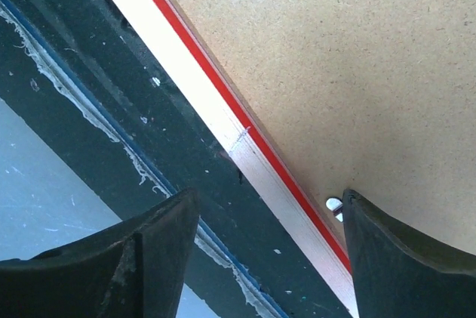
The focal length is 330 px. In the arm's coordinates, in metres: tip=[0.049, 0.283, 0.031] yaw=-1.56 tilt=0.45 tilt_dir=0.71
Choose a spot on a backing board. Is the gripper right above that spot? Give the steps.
Backing board: pixel (408, 87)
Going straight down, the gripper lands at: (276, 179)
Error right in the picture ≈ 0.052 m
Error up in the picture ≈ 0.050 m
Picture right, in the arm's axes = (cos(yaw), sin(yaw)) = (cos(-1.56), sin(-1.56)) = (0.011, -1.000)
Picture up, in the arm's axes = (-sin(yaw), cos(yaw)) = (1.000, 0.011)
Move = error right · picture right + error up · picture up = 0.052 · (0.011, -1.000) + 0.050 · (1.000, 0.011) = (0.051, -0.051) m
Goal = tip + move = (0.049, 0.283) + (0.051, -0.051) = (0.100, 0.232) m
Distance to move = √(0.051² + (-0.051)²) = 0.072 m
Lined up (within 0.02 m)? 0.072 ≥ 0.02, so no
